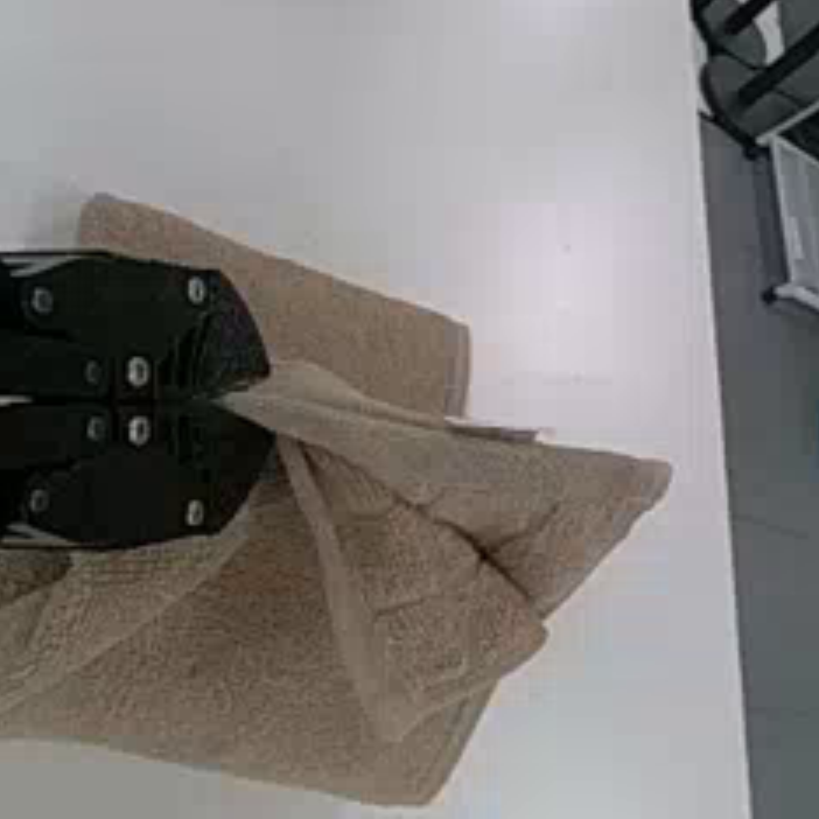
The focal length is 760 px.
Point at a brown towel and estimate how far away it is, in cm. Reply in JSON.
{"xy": [285, 652], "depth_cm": 27.4}
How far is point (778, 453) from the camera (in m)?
1.898
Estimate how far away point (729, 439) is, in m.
1.816
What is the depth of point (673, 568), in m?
0.442
